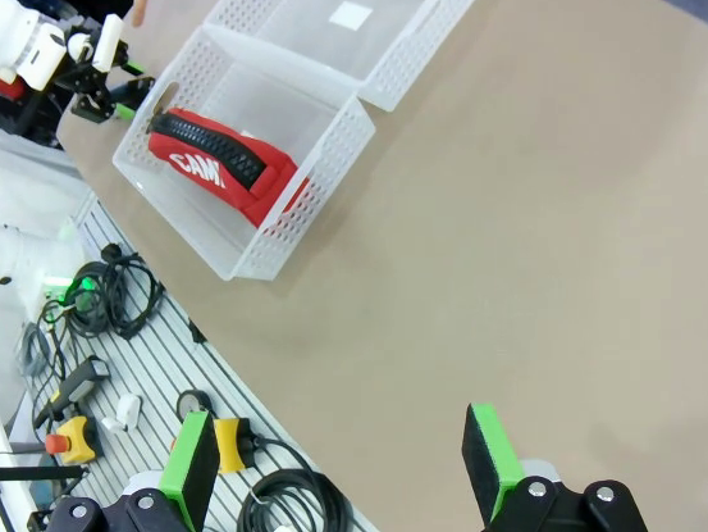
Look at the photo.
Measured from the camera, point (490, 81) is 0.42 metres away.
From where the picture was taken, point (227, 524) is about 0.60 metres away.
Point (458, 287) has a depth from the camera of 0.40 metres.
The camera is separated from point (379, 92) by 0.42 metres.
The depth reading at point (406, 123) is 0.45 metres.
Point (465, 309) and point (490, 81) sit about 0.22 metres from each other.
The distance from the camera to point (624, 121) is 0.36 metres.
